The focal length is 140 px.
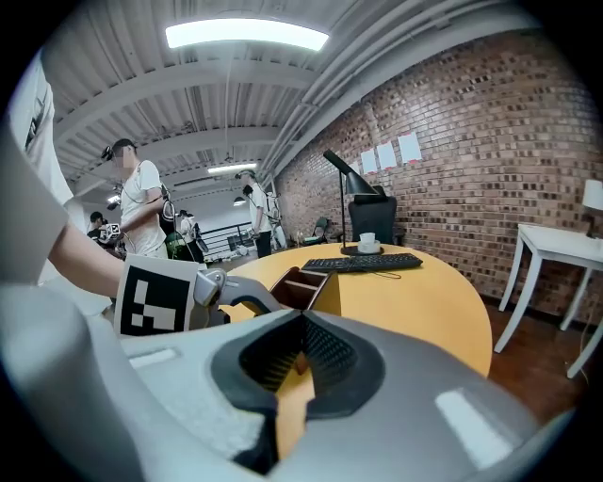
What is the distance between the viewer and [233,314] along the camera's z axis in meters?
0.360

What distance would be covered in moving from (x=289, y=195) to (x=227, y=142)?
2.183 meters

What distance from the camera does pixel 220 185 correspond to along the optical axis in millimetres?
4381

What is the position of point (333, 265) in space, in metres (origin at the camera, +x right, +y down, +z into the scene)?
(0.114, 0.098, 0.535)

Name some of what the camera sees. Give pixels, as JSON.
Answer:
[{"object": "box", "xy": [303, 282]}]

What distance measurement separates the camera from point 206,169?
3.569 m

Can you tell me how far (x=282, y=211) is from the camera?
4.940 m

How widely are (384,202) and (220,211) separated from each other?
5002 millimetres

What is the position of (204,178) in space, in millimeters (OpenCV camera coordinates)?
(-3170, -1970, 3840)

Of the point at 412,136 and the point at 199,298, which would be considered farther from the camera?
the point at 412,136

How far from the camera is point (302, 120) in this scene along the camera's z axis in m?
2.052

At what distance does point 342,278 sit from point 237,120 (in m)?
3.272

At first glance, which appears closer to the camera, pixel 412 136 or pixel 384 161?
pixel 412 136

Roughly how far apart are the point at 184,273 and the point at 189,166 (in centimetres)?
481.1

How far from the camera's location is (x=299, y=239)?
4.063 m

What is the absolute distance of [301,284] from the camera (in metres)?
0.264

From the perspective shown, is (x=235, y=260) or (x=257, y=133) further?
(x=235, y=260)

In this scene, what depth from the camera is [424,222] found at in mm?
1218
